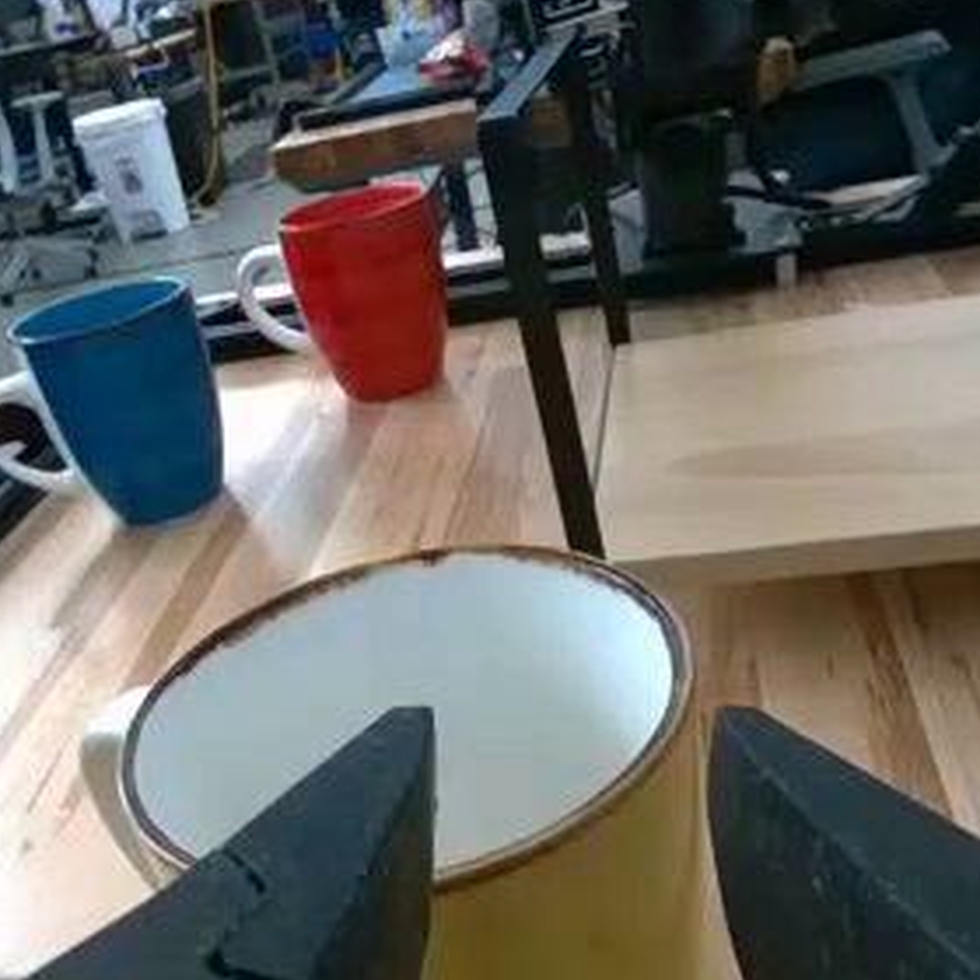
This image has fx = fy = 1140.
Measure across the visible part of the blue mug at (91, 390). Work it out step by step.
Real span: about 11.5 cm
Opposite edges: (70, 299), (121, 517)
Span in the image = sqrt((121 - 70)^2 + (517 - 299)^2) = 224 px
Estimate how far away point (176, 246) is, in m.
5.184
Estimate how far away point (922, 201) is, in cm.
67.7
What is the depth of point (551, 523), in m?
0.478
